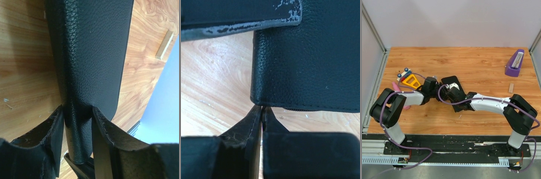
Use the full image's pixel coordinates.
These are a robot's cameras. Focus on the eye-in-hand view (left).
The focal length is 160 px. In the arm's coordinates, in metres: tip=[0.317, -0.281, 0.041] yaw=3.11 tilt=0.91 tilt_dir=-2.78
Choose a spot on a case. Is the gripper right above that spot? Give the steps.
Case: pixel (90, 56)
Where the gripper would land: (53, 96)
Error right in the picture ≈ 0.006 m
Error up in the picture ≈ 0.052 m
Picture right, in the arm's axes = (cos(yaw), sin(yaw)) = (cos(3.11), sin(3.11)) = (-1.000, 0.032)
Picture up, in the arm's axes = (-sin(yaw), cos(yaw)) = (-0.032, -1.000)
Move = error right × picture right + error up × picture up = 0.006 × (-1.000, 0.032) + 0.052 × (-0.032, -1.000) = (-0.008, -0.052) m
New position = tip + move = (0.317, -0.281) + (-0.008, -0.052) = (0.309, -0.333) m
Distance to move = √((-0.008)² + (-0.052)²) = 0.053 m
Lined up (within 0.02 m)? 0.053 ≥ 0.02, so no
